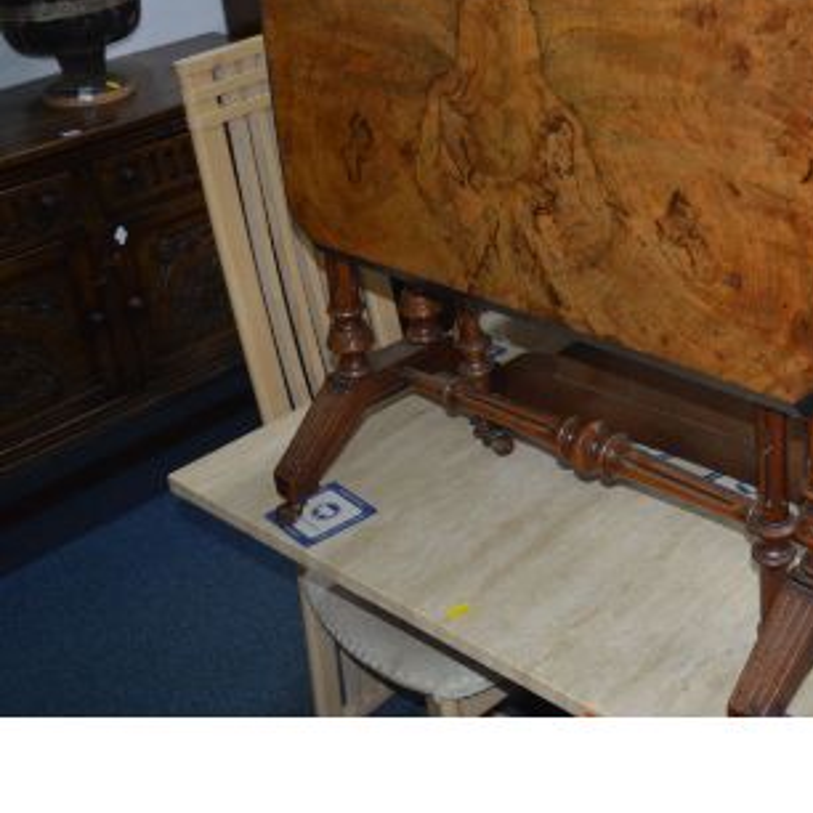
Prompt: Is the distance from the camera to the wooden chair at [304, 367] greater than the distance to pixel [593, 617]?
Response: Yes

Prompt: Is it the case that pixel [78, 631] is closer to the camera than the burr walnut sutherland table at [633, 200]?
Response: No

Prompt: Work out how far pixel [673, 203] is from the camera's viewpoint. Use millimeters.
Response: About 2516 mm

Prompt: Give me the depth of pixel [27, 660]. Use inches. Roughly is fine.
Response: About 157 in

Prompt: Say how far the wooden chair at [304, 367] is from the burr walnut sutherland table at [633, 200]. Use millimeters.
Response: About 992 mm

